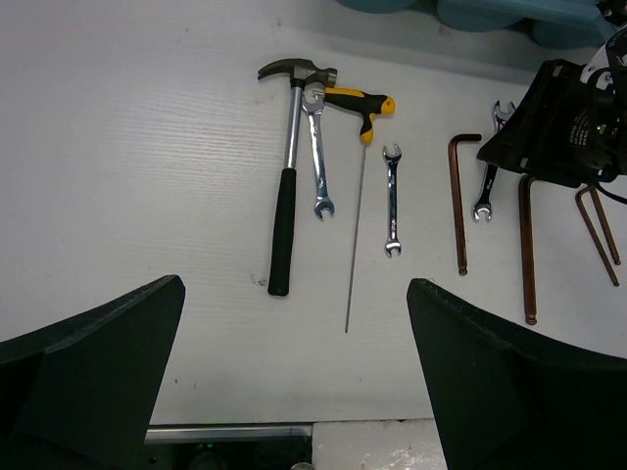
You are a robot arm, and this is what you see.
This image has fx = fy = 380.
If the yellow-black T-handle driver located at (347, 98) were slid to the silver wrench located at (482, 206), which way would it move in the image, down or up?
Down

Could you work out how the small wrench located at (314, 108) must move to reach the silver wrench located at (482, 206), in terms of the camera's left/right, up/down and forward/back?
Right: 18.8 centimeters; down: 10.0 centimeters; forward: 2.7 centimeters

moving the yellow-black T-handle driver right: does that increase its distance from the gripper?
Yes

